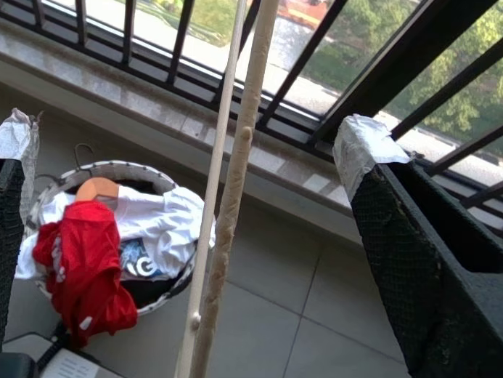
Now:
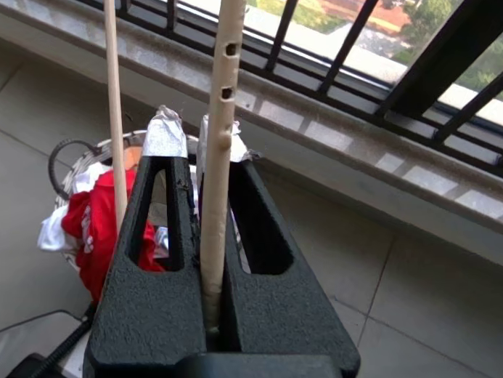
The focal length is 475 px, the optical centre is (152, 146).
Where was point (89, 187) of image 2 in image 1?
[57, 218]
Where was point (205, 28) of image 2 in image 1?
[158, 63]
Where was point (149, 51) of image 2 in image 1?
[105, 82]
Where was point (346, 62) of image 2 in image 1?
[286, 97]
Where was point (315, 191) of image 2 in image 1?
[255, 205]
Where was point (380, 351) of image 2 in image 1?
[312, 346]
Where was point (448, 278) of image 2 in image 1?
[368, 278]
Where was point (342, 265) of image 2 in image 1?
[280, 272]
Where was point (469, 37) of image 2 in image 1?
[382, 87]
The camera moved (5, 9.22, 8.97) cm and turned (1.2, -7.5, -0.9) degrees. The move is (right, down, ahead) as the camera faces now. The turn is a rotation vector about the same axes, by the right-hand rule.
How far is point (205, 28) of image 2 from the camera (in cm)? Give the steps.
Match in image 1: (158, 63)
Lens distortion: small
Without the rotation = (158, 63) rotated by (-1.2, 7.5, 0.9) degrees = (222, 73)
Shift in y = 73 − 28 = 45 px
Pixels from centre = 73 − 146 = -73 px
Depth = (focal length × move down − pixels from centre × move ahead) ÷ shift = (475 × 9.22 − (-73) × 8.97) ÷ 45 = (4379.5 − (-654.81)) ÷ 45 = 5034.31 ÷ 45 = 111.9 cm
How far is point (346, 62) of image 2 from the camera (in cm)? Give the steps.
Match in image 1: (286, 97)
Lens distortion: small
Without the rotation = (286, 97) rotated by (-1.2, 7.5, 0.9) degrees = (357, 108)
Shift in y = 108 − 62 = 46 px
Pixels from centre = 108 − 146 = -38 px
Depth = (focal length × move down − pixels from centre × move ahead) ÷ shift = (475 × 9.22 − (-38) × 8.97) ÷ 46 = (4379.5 − (-340.86)) ÷ 46 = 4720.36 ÷ 46 = 102.6 cm
